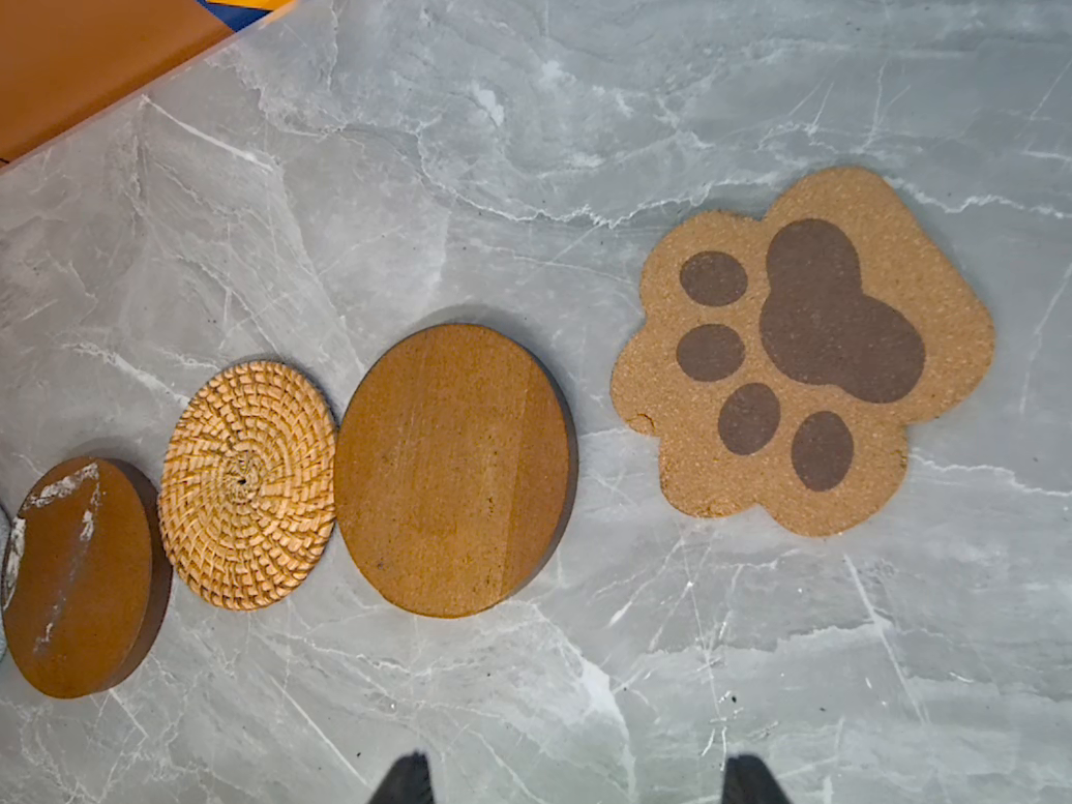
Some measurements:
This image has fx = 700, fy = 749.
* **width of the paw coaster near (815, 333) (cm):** 12
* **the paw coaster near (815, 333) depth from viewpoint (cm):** 24
